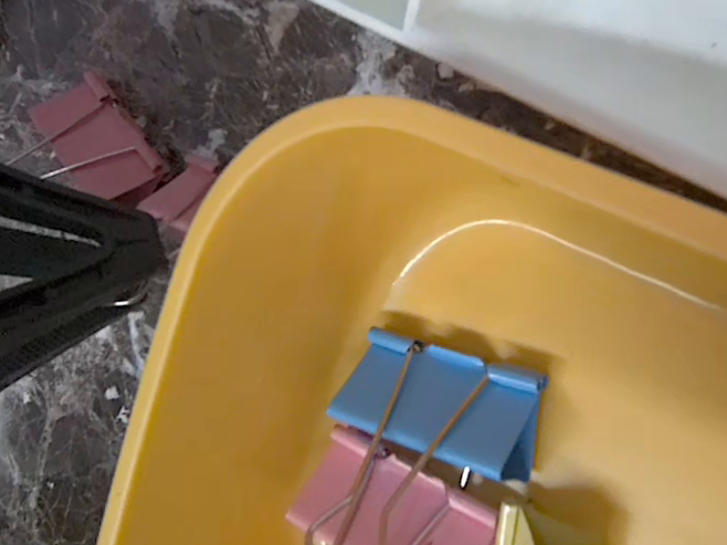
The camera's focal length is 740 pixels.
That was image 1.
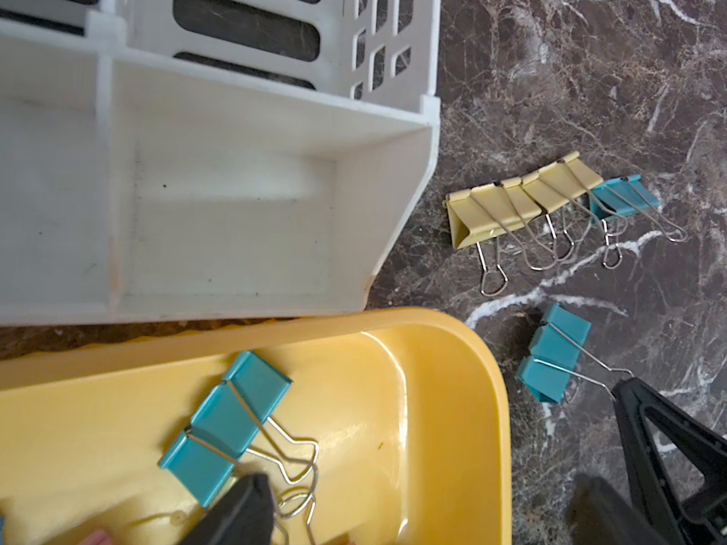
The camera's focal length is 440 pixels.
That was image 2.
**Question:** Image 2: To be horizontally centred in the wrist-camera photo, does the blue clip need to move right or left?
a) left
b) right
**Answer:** b

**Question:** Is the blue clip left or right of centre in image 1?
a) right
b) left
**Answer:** a

